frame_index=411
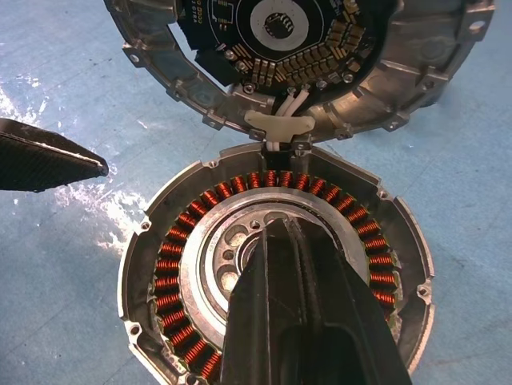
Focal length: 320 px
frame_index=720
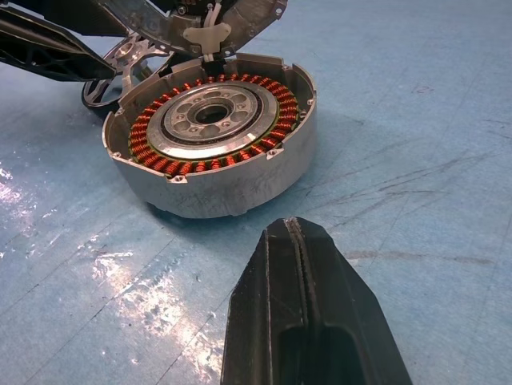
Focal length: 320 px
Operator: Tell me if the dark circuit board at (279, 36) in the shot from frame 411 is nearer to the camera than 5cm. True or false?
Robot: false
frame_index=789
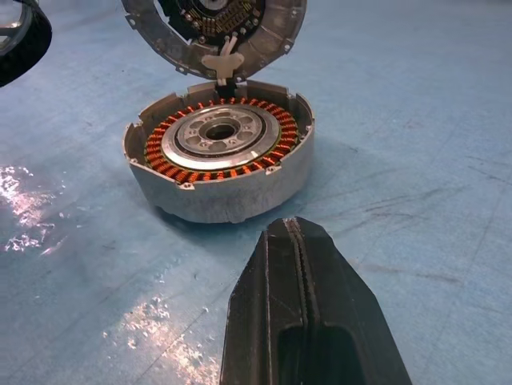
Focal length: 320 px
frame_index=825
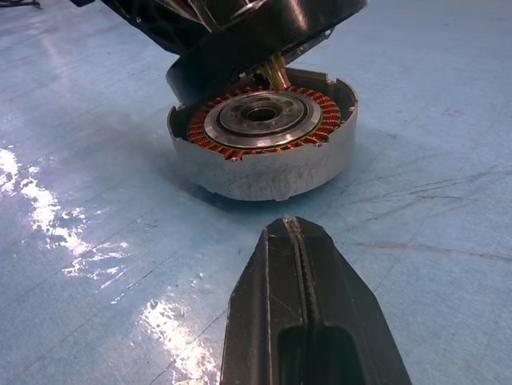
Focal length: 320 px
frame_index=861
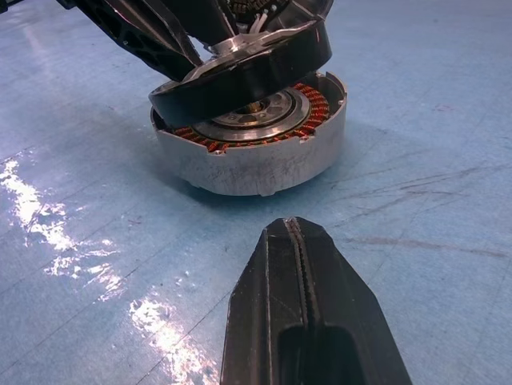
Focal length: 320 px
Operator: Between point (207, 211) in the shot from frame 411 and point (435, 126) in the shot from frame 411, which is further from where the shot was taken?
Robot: point (435, 126) in the shot from frame 411
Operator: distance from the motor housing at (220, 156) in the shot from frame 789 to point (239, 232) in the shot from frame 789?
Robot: 3.7cm
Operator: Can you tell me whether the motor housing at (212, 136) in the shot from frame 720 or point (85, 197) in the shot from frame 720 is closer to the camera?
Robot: the motor housing at (212, 136) in the shot from frame 720
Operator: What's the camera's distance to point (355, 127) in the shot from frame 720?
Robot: 17.3cm
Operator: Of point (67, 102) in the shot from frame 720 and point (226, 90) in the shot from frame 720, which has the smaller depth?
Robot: point (226, 90) in the shot from frame 720
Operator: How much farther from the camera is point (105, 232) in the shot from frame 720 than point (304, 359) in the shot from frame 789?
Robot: 8.5cm
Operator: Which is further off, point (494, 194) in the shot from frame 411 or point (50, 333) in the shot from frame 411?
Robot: point (494, 194) in the shot from frame 411
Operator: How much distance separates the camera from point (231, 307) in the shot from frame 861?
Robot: 7.0cm
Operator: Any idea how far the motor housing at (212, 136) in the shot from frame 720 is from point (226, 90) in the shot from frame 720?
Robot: 3.6cm
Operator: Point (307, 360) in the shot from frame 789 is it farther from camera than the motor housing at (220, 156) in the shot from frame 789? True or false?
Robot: false
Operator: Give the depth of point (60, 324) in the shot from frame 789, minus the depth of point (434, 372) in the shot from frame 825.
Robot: 3.1cm
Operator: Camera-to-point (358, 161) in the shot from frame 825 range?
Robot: 17.7cm
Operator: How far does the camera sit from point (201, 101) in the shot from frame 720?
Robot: 15.7cm
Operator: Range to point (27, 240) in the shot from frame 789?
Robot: 16.3cm
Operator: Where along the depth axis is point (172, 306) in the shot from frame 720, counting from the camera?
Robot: 12.0cm
